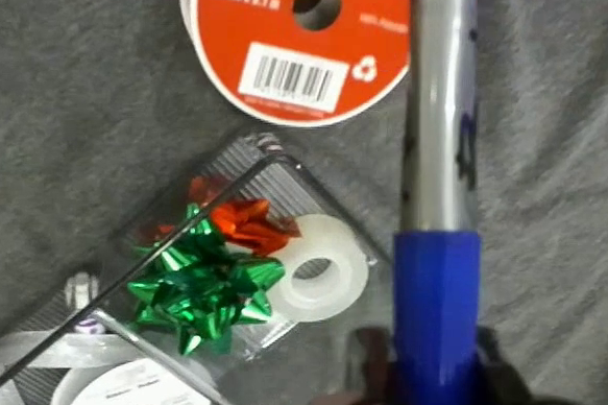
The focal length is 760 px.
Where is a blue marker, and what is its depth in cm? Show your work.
Pixel: (435, 272)
Endpoints: (403, 190), (475, 190)
Size in pixels = 475 - 403 = 72 px
Physical size ~ 1.4 cm
Distance = focal length * physical size / size in pixels = 760 * 1.4 / 72 = 14.8 cm
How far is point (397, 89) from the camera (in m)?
0.34
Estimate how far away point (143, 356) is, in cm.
37.4
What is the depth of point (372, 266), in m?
0.40
